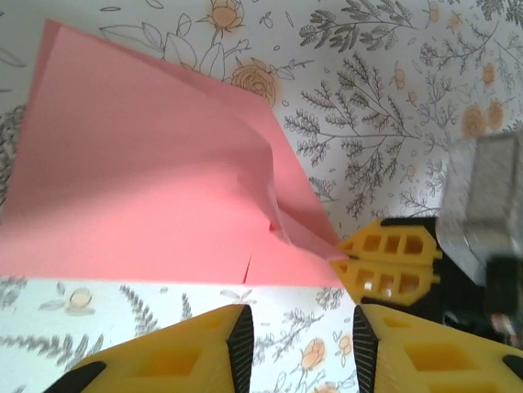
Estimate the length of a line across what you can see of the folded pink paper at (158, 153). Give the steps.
Physical size ≈ 12.6 cm
Edges: (16, 148), (295, 158)
Apparent size = sqrt((295 - 16)^2 + (158 - 148)^2) = 279 px
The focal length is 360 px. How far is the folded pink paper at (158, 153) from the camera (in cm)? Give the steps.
Depth = focal length * physical size / apparent size = 360 * 12.6 / 279 = 16.3 cm
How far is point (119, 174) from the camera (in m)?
0.151
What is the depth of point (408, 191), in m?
0.267
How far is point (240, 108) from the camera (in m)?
0.183
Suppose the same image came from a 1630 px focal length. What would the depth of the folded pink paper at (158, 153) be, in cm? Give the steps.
Depth = focal length * physical size / apparent size = 1630 * 12.6 / 279 = 73.6 cm
